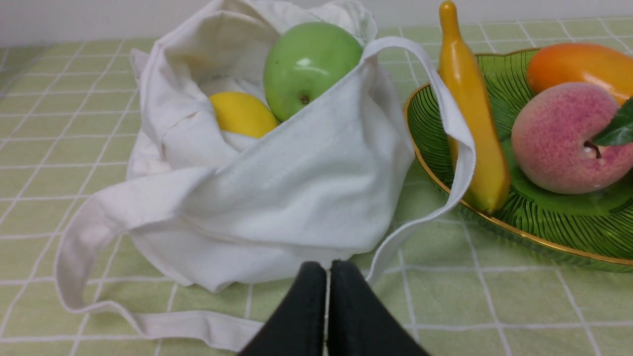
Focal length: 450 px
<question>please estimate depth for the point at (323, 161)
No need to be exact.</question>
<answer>The depth of the point at (323, 161) is 223 millimetres.</answer>
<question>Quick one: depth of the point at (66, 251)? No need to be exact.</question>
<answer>The distance between the lens and the point at (66, 251) is 231 millimetres.</answer>
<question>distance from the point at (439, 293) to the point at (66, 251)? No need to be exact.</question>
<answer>Measured in 3D, the distance from the point at (439, 293) to the point at (66, 251) is 207 millimetres.</answer>
